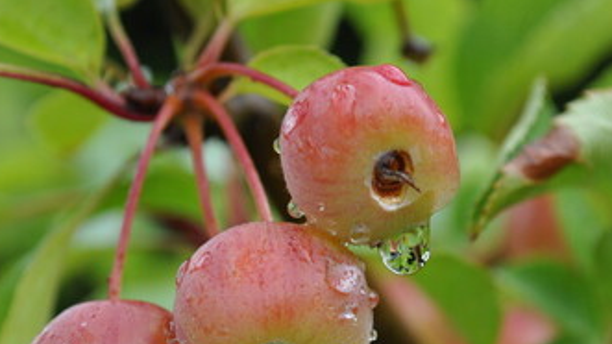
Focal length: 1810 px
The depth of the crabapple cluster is 219 mm.
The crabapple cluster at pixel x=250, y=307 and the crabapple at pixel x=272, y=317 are 3 mm apart.
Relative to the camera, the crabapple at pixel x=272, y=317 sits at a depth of 219 mm.
